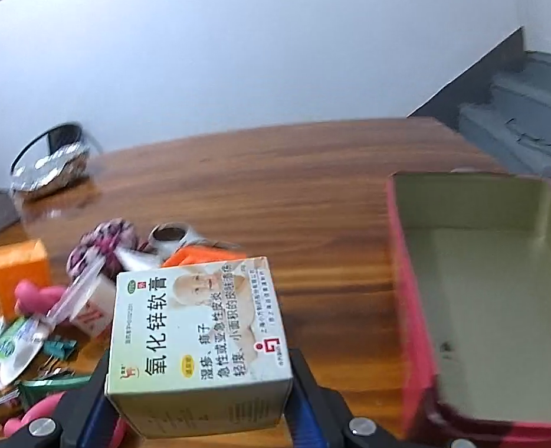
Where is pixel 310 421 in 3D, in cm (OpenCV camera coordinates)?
(1.1, 4.8, 8.0)

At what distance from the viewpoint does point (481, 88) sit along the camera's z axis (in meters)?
1.646

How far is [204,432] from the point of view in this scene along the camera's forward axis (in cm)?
10.4

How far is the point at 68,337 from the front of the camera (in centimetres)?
24.1

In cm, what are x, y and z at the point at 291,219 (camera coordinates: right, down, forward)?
(1.6, -0.4, 37.8)

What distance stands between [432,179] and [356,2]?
167.9 cm

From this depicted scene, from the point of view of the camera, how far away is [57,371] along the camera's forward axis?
0.207 metres

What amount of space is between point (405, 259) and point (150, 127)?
2.073 metres

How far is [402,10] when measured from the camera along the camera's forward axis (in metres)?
1.540

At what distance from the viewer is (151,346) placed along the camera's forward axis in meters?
0.091

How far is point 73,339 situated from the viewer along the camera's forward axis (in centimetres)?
23.9

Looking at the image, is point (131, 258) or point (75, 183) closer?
point (131, 258)

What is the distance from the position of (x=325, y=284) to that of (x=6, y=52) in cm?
271.2

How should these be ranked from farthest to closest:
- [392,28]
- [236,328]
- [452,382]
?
[392,28] → [452,382] → [236,328]

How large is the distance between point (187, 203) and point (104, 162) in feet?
1.359

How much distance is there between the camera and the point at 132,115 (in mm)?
1982

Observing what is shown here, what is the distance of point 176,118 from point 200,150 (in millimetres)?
1426

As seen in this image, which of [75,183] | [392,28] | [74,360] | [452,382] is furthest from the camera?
[392,28]

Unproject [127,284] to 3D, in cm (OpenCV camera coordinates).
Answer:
(-4.7, 1.9, 10.6)

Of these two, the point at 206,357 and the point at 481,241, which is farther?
the point at 481,241

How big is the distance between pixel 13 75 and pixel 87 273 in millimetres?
2586

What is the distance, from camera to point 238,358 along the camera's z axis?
9.1cm

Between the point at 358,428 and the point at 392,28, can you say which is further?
the point at 392,28
